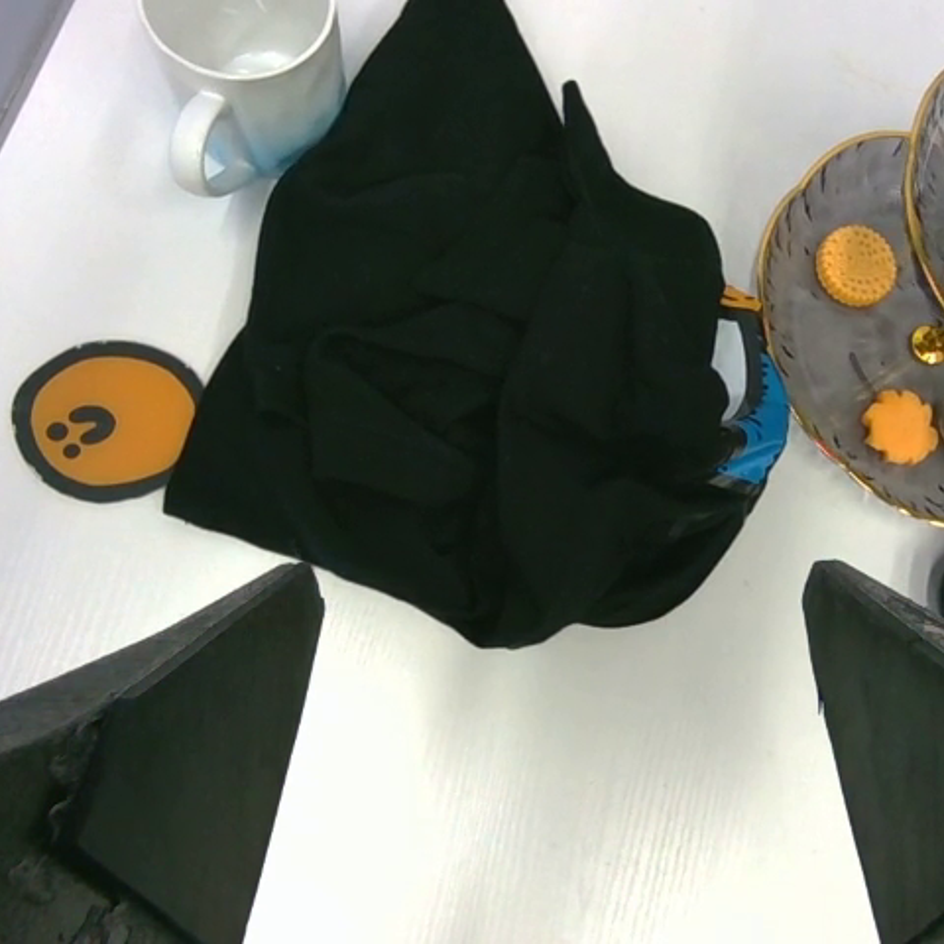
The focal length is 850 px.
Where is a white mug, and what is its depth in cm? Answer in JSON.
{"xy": [266, 87], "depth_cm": 38.5}
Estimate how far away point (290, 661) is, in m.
0.13
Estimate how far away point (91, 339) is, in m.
0.42
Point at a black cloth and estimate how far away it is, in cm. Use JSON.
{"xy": [457, 441], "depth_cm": 39.4}
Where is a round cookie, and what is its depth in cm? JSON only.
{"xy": [856, 270], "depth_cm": 49.1}
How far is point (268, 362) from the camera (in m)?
0.40
